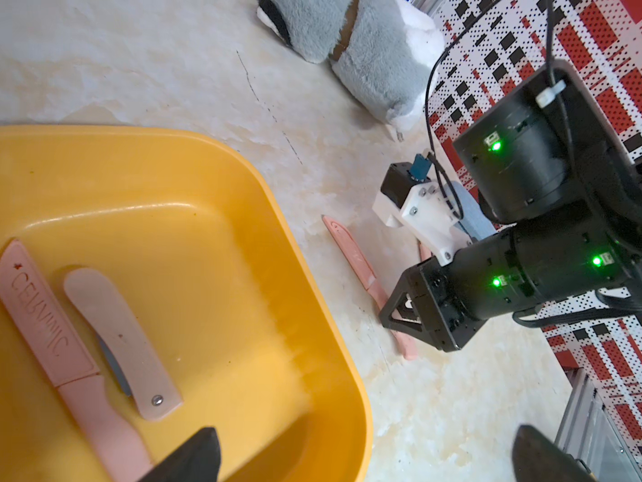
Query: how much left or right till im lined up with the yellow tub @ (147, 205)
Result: Just about 16.2 cm to the left.
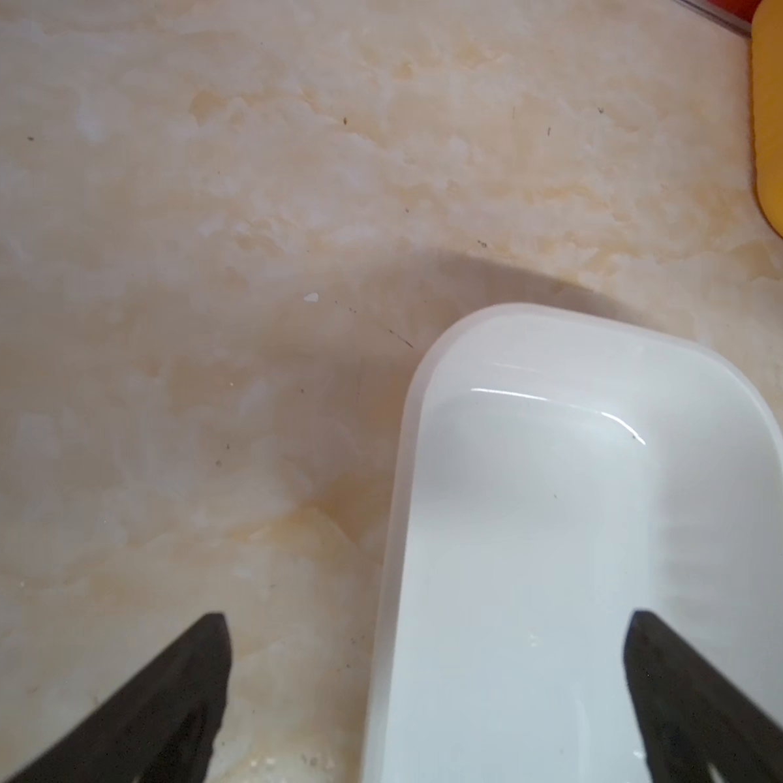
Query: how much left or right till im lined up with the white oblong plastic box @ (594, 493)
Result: Just about 8.9 cm to the right.
